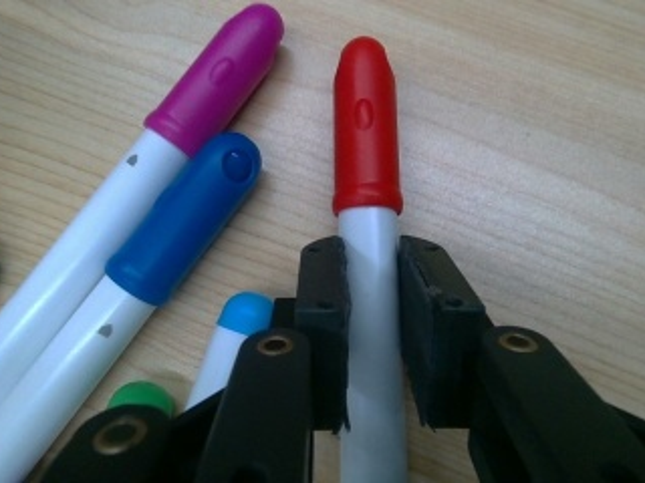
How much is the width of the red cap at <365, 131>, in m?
0.013
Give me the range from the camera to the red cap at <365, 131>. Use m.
0.091
